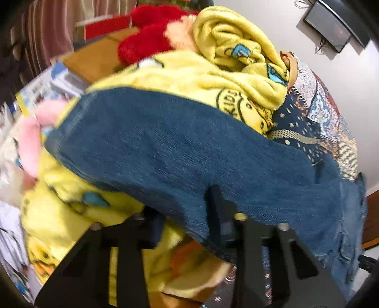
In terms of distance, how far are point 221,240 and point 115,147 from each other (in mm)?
89

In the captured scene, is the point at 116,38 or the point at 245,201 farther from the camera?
the point at 116,38

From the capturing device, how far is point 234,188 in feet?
0.33

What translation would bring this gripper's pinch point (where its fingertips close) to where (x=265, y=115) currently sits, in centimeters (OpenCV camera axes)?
(10.3, -8.6, 4.4)

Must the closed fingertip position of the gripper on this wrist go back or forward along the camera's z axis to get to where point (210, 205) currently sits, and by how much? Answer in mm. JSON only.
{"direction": "back", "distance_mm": 44}

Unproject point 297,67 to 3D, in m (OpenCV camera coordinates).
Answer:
(0.321, -0.255, 0.285)

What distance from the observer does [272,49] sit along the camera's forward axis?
0.18m

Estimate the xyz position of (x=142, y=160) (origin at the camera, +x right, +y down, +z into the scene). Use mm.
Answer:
(-32, 5, 95)

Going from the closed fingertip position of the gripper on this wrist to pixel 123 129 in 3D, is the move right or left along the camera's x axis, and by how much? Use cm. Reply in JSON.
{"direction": "left", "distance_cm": 5.0}

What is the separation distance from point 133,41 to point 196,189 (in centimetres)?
25.5

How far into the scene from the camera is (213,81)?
0.558 ft

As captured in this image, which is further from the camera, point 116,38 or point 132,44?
point 116,38

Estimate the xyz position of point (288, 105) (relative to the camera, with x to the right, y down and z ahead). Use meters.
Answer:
(0.174, -0.085, 0.205)

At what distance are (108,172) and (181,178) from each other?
0.05 meters

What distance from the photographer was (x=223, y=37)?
0.18 meters

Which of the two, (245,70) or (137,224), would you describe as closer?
(137,224)

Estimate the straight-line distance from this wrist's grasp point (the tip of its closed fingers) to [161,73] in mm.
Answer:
143

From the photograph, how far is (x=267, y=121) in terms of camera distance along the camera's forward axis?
0.559 feet

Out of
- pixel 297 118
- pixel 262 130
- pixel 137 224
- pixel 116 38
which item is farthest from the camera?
pixel 116 38

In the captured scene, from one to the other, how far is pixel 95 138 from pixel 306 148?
273 mm

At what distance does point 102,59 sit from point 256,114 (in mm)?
339

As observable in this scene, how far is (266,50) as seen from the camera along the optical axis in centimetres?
18.3

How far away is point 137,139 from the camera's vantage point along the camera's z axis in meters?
0.10

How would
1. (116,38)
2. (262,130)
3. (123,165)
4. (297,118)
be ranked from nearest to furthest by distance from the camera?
(123,165)
(262,130)
(297,118)
(116,38)

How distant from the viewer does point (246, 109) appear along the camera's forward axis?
157 millimetres

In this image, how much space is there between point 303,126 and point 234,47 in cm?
18.8

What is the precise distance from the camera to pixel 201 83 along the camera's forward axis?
0.17m
